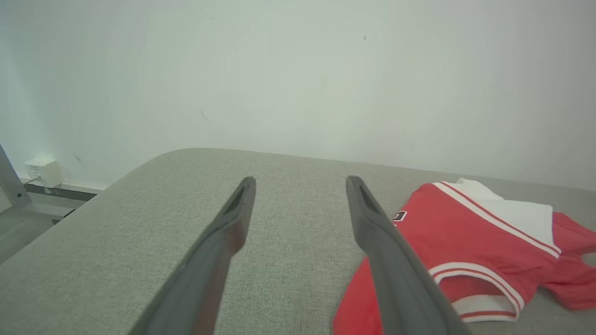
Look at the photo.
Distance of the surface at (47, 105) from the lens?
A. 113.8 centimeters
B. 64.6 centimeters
B
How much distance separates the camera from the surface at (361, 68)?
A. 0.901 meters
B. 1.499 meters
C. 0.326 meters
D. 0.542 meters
D
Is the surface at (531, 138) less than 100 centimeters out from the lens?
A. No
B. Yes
B
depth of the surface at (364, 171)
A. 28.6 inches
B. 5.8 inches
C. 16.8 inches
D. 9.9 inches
C
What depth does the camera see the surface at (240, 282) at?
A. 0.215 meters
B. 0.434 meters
A
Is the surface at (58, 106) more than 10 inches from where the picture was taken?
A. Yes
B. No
A
